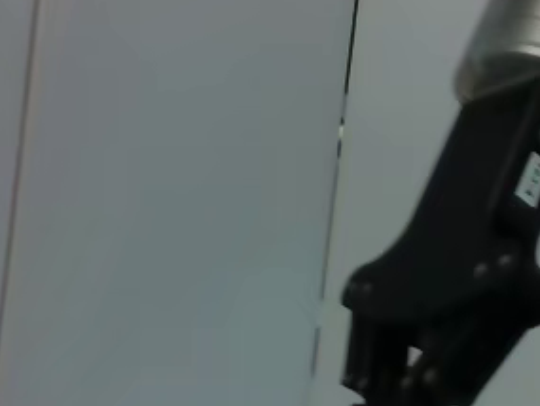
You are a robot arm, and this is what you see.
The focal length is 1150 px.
### How far away does point <319, 120> sit from the point where this was shot? [cm]
It's about 95.8cm away.

### What is the true 3D distance from point <374, 65> to point <237, 29>? [cm]
Roughly 19.5cm.

### What is the distance between the camera and point <141, 357>? [cm]
Maybe 75.2cm.

### Check the photo: how much farther is point <374, 65> than point <237, 29>? [cm]
Depth difference is 16.0cm.

